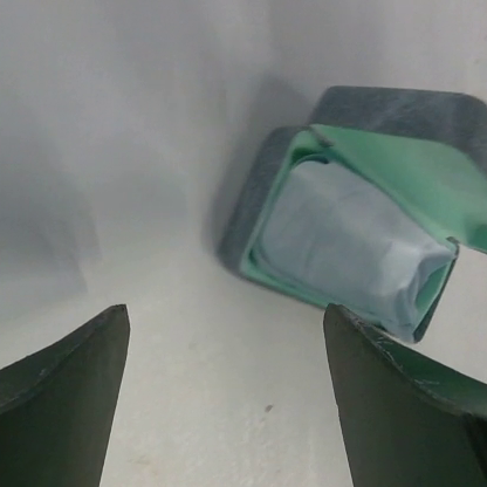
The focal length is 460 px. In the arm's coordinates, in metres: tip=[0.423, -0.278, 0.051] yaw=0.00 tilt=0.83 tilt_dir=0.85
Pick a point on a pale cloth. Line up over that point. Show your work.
Pale cloth: at (348, 242)
Where the gripper would land: (168, 274)
Error right in the image ≈ 0.101 m
Error up in the image ≈ -0.003 m
Image right, in the arm's axes = (cos(yaw), sin(yaw)) = (cos(0.00), sin(0.00)) = (1.000, 0.000)
Image up, in the arm's axes = (-sin(yaw), cos(yaw)) = (0.000, 1.000)
Move = error right × image right + error up × image up = 0.101 × (1.000, 0.000) + (-0.003) × (0.000, 1.000) = (0.101, -0.003) m
Target = tip + move = (0.423, -0.278) + (0.101, -0.003) = (0.524, -0.281) m
Distance to move = √(0.101² + (-0.003)²) = 0.101 m
Lined up already (within 0.02 m)? 0.101 ≥ 0.02, so no
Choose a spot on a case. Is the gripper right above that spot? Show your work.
Case: at (402, 201)
Where the gripper would land: (168, 274)
Error right in the image ≈ 0.120 m
Error up in the image ≈ 0.018 m
Image right, in the arm's axes = (cos(yaw), sin(yaw)) = (cos(0.00), sin(0.00)) = (1.000, 0.000)
Image up, in the arm's axes = (-sin(yaw), cos(yaw)) = (0.000, 1.000)
Move = error right × image right + error up × image up = 0.120 × (1.000, 0.000) + 0.018 × (0.000, 1.000) = (0.120, 0.018) m
Target = tip + move = (0.423, -0.278) + (0.120, 0.018) = (0.543, -0.260) m
Distance to move = √(0.120² + 0.018²) = 0.121 m
Lined up (within 0.02 m)? 0.121 ≥ 0.02, so no
